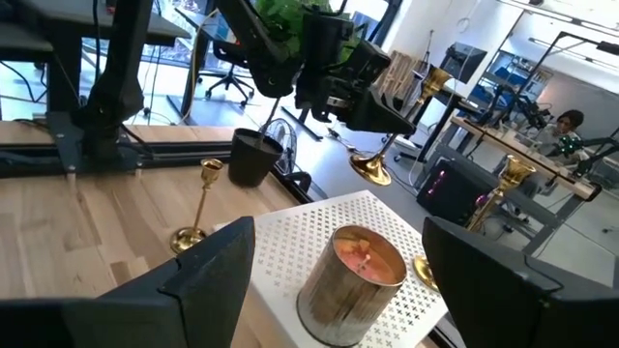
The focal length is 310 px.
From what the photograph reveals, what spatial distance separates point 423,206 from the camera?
3.090 metres

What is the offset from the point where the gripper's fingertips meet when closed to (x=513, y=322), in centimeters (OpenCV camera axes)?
(3.1, 1.3, -4.3)

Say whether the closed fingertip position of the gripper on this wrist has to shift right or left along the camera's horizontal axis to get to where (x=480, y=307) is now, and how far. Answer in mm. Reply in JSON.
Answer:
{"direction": "right", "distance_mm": 30}

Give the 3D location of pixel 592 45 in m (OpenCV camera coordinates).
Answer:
(3.188, -1.477, 3.581)

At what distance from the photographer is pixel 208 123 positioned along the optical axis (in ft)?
9.288

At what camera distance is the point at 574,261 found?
10.580 ft

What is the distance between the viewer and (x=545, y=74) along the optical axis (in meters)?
3.919

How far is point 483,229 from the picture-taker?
9.972ft

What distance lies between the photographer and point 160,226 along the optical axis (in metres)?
0.533

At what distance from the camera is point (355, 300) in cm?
26.3

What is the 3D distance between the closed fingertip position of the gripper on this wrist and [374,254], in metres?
0.222

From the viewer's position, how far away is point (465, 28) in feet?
15.432

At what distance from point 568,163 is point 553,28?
235.1 centimetres

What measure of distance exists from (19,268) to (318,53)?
0.486m

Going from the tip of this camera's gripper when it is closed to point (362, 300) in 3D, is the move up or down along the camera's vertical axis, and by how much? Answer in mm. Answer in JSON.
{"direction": "down", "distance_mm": 88}

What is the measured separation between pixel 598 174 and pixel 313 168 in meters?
2.648

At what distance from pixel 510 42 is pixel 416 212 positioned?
3283 mm

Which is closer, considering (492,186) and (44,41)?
(44,41)

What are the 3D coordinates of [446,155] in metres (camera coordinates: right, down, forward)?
(1.273, -0.182, 3.054)

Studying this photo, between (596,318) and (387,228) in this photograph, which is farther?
(387,228)

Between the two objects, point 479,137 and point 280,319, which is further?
point 479,137

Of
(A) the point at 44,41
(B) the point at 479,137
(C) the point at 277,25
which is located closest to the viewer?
(C) the point at 277,25

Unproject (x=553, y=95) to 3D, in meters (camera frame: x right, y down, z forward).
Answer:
(2.894, -0.957, 3.775)

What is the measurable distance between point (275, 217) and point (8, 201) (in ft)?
1.326

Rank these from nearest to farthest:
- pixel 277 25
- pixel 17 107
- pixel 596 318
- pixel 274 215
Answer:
pixel 596 318 < pixel 274 215 < pixel 277 25 < pixel 17 107

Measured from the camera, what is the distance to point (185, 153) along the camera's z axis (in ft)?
2.408

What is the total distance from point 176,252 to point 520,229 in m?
3.390
